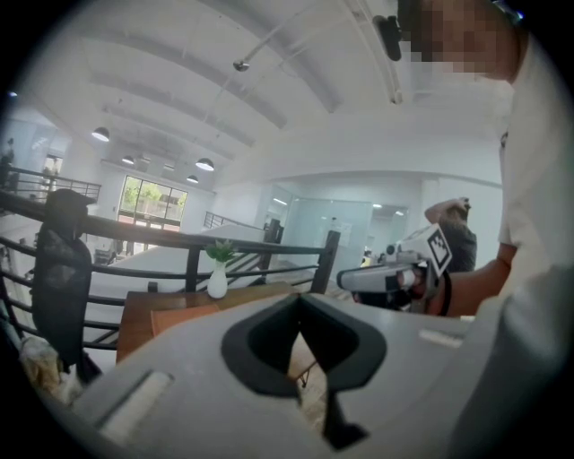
Is pixel (322, 131) in excess of 4 m from the lens?
no
For pixel (281, 140) and pixel (317, 164), which is farther from the camera?
pixel (281, 140)
Pixel (232, 262) vs pixel (296, 186), which is nearer the lens?
pixel (232, 262)
Camera-wise, pixel (185, 148) or pixel (342, 115), which is closer?
pixel (342, 115)
